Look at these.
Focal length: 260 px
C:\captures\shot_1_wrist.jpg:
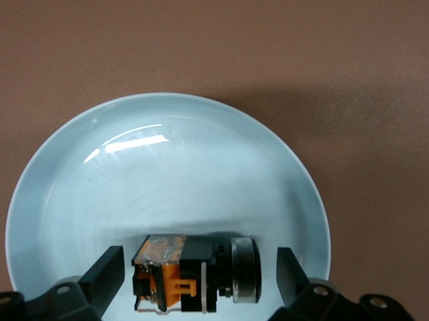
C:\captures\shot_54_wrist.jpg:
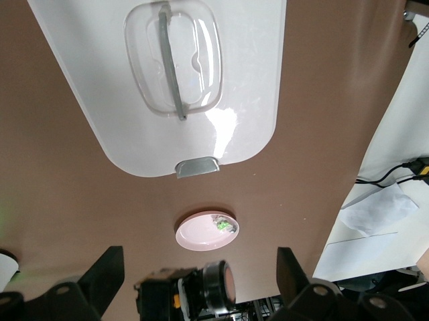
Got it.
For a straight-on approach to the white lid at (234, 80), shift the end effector 1.2 in to the right and 5.8 in up.
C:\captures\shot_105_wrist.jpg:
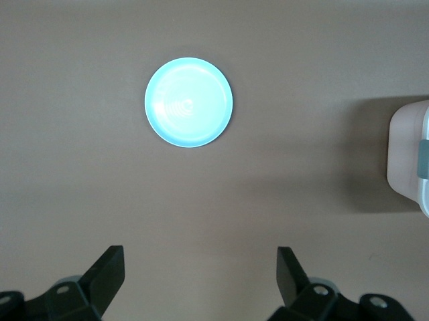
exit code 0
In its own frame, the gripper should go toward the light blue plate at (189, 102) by 1.9 in to the left and 6.2 in up.
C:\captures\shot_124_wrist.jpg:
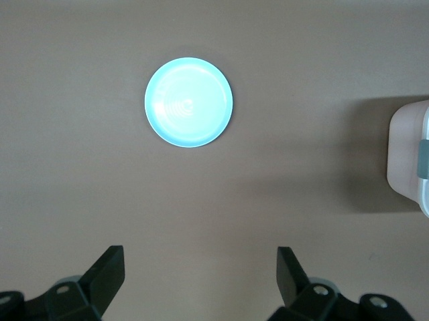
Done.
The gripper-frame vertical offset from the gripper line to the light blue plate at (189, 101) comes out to 6.3 in up.
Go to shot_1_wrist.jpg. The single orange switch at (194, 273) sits 1.3 in from the gripper's fingertips.
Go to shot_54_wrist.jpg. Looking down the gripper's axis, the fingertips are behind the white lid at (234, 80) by 6.0 in.
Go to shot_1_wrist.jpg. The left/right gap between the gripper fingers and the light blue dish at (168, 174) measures 0.7 in to the left.
